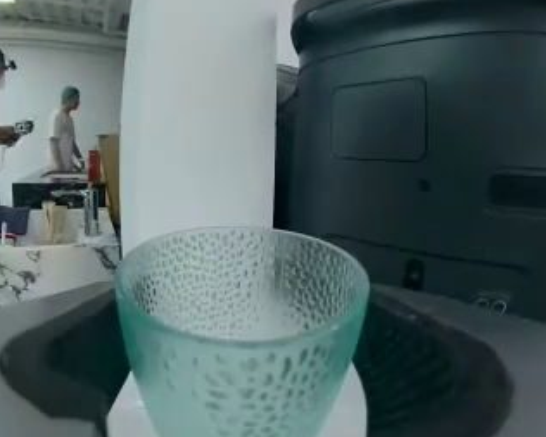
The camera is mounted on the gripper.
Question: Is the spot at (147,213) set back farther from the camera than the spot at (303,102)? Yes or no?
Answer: No

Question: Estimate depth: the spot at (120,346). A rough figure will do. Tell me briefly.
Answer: The depth of the spot at (120,346) is 8 centimeters.

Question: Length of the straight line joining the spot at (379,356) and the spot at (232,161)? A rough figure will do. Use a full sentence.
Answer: A straight line from the spot at (379,356) to the spot at (232,161) would be 37 centimeters long.

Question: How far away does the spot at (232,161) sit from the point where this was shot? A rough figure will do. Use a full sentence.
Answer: The distance between the camera and the spot at (232,161) comes out to 41 centimeters.

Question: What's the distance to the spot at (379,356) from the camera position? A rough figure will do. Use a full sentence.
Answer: Looking through the camera, the spot at (379,356) is about 8 centimeters away.

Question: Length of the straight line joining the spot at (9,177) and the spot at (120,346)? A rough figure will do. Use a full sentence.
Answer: The distance from the spot at (9,177) to the spot at (120,346) is 400 centimeters.

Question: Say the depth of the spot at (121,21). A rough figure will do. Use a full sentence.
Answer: Looking through the camera, the spot at (121,21) is about 223 centimeters away.

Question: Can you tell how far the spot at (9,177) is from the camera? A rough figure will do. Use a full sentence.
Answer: The distance between the lens and the spot at (9,177) is 237 centimeters.

